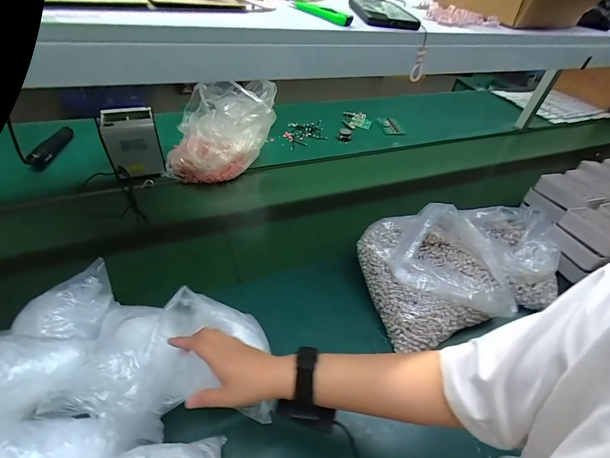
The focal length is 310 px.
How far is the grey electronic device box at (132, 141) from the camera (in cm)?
83.9
